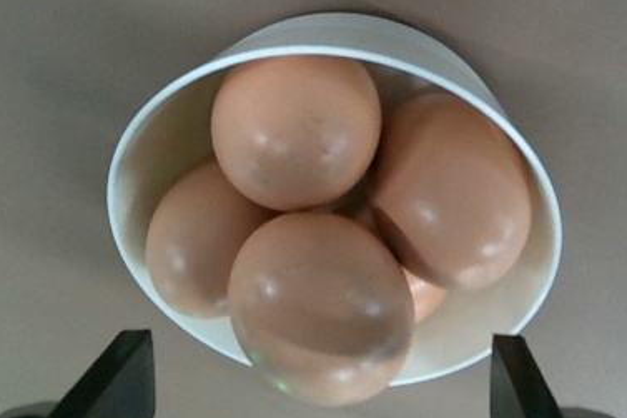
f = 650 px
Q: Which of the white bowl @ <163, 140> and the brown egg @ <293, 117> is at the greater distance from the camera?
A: the white bowl
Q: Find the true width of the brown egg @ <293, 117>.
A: 4.0 cm
